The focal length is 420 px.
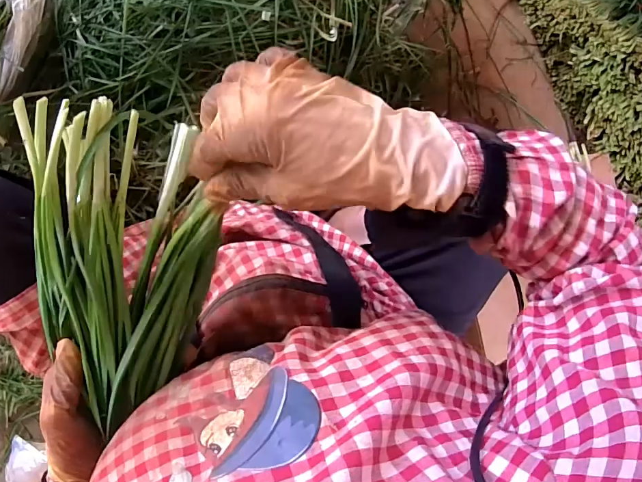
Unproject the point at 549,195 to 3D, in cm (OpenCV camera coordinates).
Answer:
(13.1, -2.5, 21.4)

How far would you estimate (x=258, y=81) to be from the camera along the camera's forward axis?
220 mm

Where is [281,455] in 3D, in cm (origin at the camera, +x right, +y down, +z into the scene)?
(-1.5, 10.1, 18.1)

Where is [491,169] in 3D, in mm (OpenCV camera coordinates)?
(93, -38, 213)

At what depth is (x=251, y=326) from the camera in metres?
0.314

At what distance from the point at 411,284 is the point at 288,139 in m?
0.296

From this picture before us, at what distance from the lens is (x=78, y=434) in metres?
0.232

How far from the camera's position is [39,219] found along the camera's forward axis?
8.09 inches

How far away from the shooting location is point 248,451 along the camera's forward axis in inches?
7.22

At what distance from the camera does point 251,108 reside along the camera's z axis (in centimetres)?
20.3

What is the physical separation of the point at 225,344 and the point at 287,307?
57 mm

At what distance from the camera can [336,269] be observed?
35.4cm

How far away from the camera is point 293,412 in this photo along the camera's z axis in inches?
7.95

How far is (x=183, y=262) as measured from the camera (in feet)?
0.849
